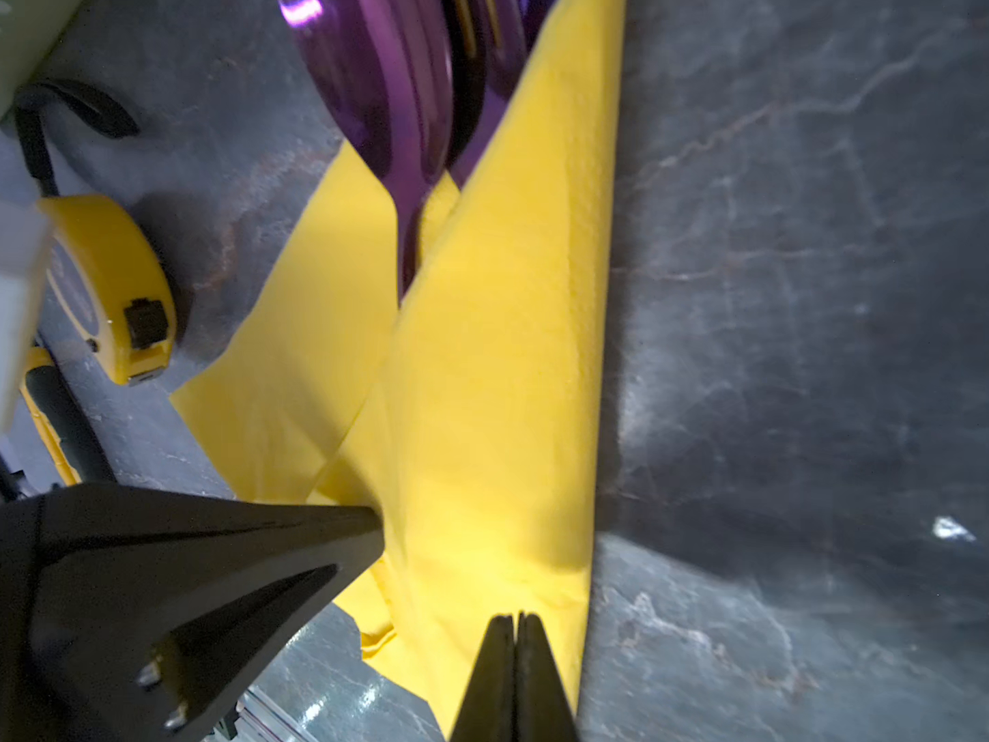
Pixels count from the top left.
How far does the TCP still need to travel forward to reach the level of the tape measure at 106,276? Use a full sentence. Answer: The axial distance from the jaws to the tape measure at 106,276 is 9.2 cm.
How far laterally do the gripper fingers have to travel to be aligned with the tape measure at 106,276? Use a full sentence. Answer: I need to move sideways to line up with the tape measure at 106,276, and the move is 13.5 cm to the left.
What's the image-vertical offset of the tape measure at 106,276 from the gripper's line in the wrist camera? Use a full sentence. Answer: On the wrist cam picture, the tape measure at 106,276 is away from where the fingers aim, vertically, by 4.7 cm up.
